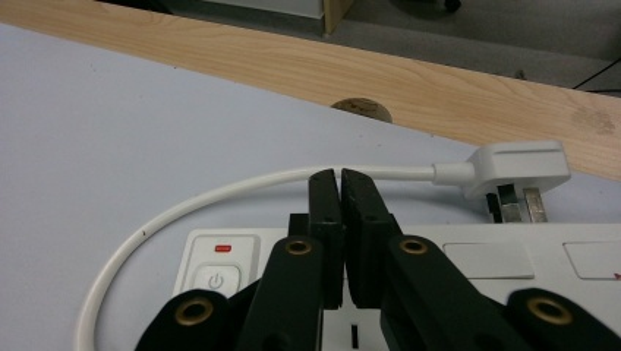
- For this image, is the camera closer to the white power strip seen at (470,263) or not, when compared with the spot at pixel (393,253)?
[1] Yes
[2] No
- [2] No
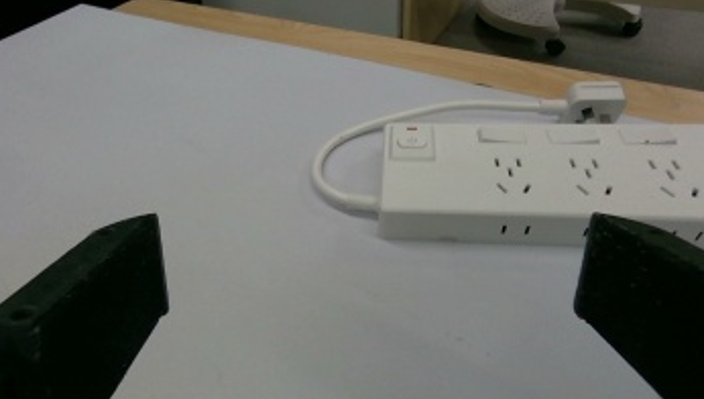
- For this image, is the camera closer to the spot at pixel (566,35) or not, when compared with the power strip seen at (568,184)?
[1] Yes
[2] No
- [2] No
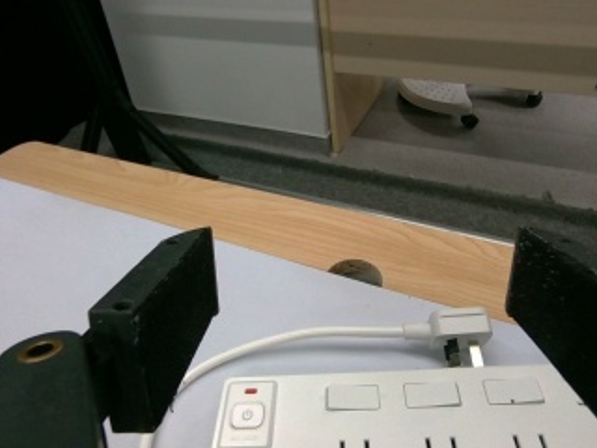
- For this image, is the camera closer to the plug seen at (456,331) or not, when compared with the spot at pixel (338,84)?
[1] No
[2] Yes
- [2] Yes
